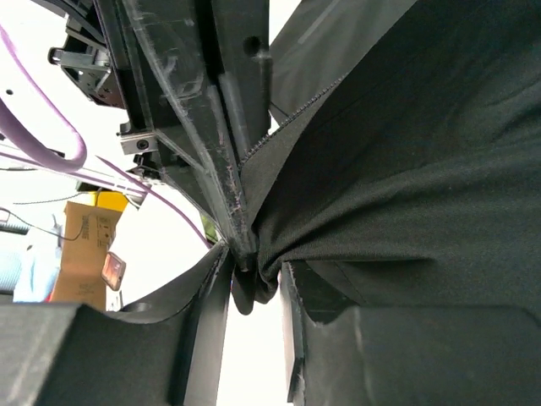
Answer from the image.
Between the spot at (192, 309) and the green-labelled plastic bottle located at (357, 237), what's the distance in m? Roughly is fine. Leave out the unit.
can't see any green-labelled plastic bottle

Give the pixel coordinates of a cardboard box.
(80, 245)

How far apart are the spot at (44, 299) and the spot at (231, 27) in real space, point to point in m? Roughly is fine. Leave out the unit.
1.14

